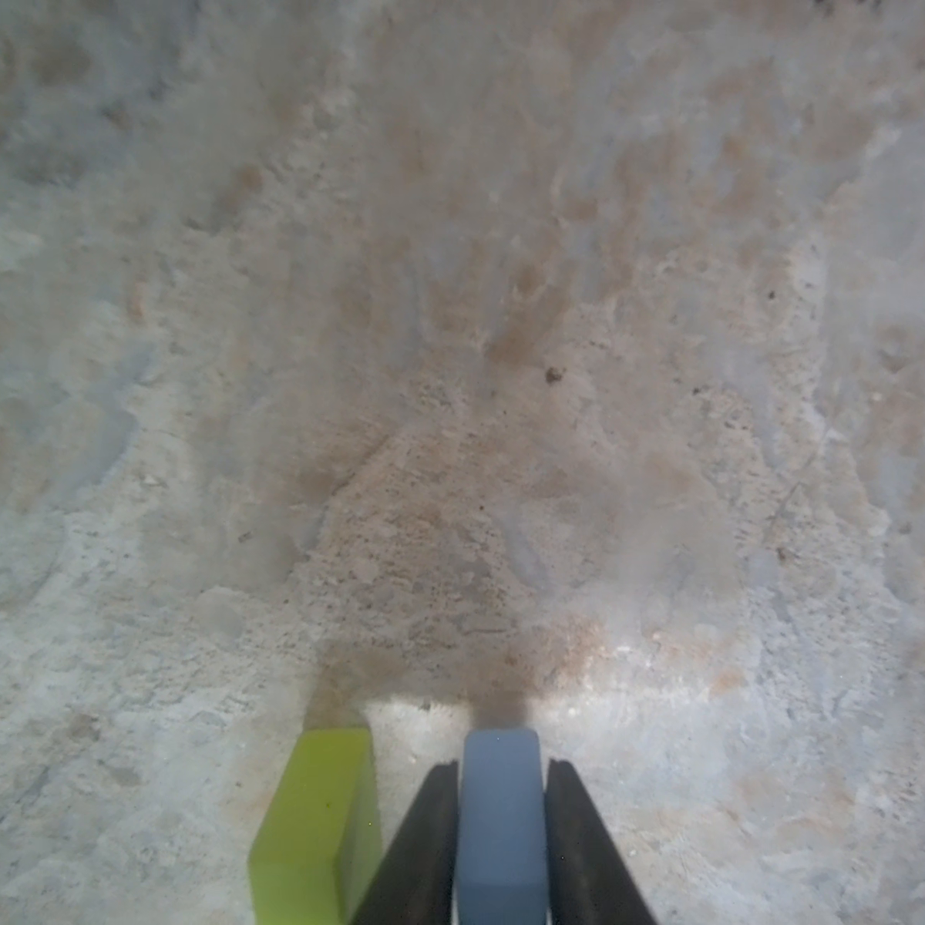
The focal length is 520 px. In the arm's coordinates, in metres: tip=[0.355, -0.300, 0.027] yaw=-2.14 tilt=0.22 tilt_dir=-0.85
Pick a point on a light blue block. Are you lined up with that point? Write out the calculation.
Light blue block: pixel (501, 818)
Going straight down, the gripper lands at: (498, 792)
Offset right in the picture: about 0.000 m
Offset up in the picture: about 0.004 m
Picture right, in the arm's axes = (cos(yaw), sin(yaw)) = (cos(-2.14), sin(-2.14)) = (-0.539, -0.842)
Picture up, in the arm's axes = (-sin(yaw), cos(yaw)) = (0.842, -0.539)
Move = offset right * picture right + offset up * picture up = 0.000 * (-0.539, -0.842) + 0.004 * (0.842, -0.539) = (0.003, -0.002) m
Goal = tip + move = (0.355, -0.300) + (0.003, -0.002) = (0.358, -0.302) m
Distance to move = sqrt(0.003^2 + (-0.002)^2) = 0.004 m
Lined up (within 0.02 m)? 0.004 < 0.02, so yes
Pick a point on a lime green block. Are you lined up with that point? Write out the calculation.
Lime green block: pixel (317, 825)
Going straight down, the gripper lands at: (498, 792)
Offset right in the picture: about -0.031 m
Offset up in the picture: about -0.001 m
Picture right, in the arm's axes = (cos(yaw), sin(yaw)) = (cos(-2.14), sin(-2.14)) = (-0.539, -0.842)
Picture up, in the arm's axes = (-sin(yaw), cos(yaw)) = (0.842, -0.539)
Move = offset right * picture right + offset up * picture up = -0.031 * (-0.539, -0.842) + (-0.001) * (0.842, -0.539) = (0.016, 0.027) m
Goal = tip + move = (0.355, -0.300) + (0.016, 0.027) = (0.371, -0.273) m
Distance to move = sqrt(0.016^2 + 0.027^2) = 0.031 m
Lined up (within 0.02 m)? 0.031 >= 0.02, so no
